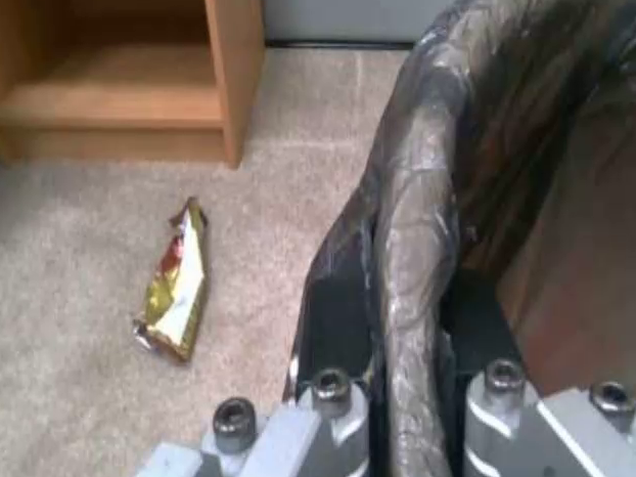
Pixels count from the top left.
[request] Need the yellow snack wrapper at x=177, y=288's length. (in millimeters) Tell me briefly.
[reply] 178 mm end to end.
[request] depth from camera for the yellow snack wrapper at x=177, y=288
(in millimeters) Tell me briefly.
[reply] The depth is 651 mm.
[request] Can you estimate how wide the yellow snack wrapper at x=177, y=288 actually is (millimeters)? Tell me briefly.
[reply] Something like 70 mm.
